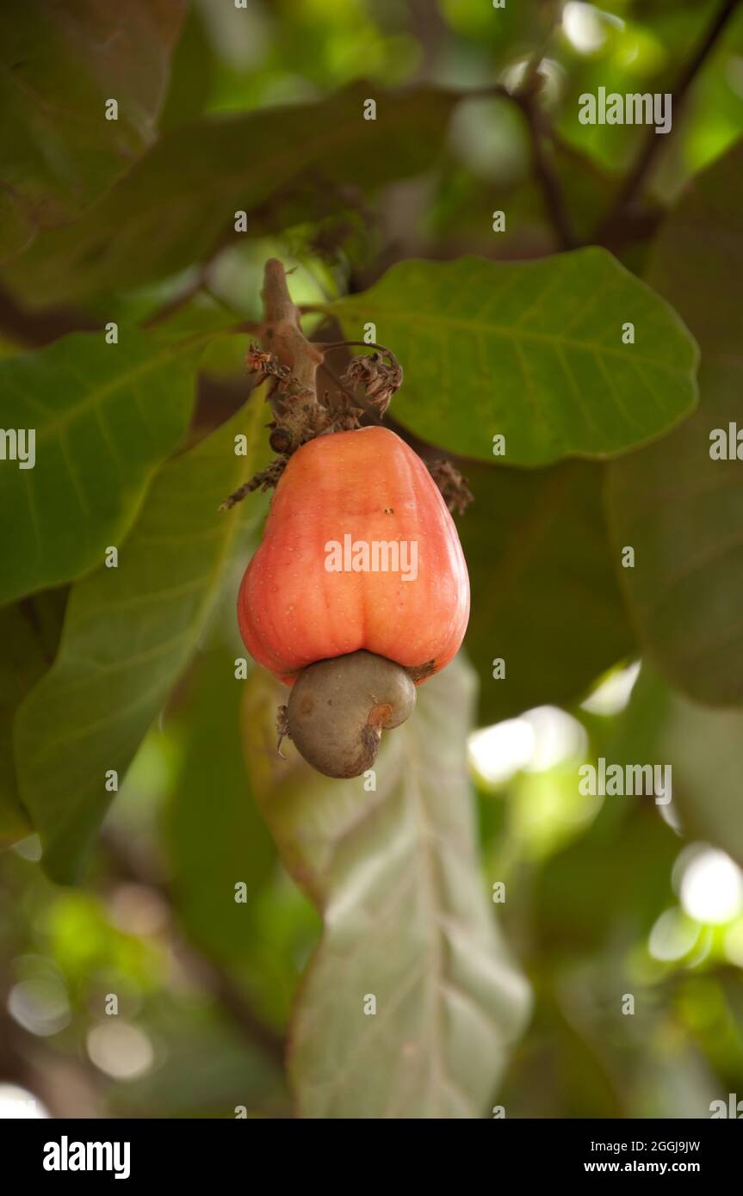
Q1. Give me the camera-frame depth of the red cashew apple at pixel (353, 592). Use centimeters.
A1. 43.0 centimeters

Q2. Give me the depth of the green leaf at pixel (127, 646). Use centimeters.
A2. 55.3 centimeters

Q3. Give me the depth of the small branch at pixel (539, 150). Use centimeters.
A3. 70.1 centimeters

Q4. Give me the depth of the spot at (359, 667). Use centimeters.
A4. 43.7 centimeters

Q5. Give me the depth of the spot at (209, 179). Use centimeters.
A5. 67.9 centimeters

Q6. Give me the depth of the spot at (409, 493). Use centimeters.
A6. 44.4 centimeters

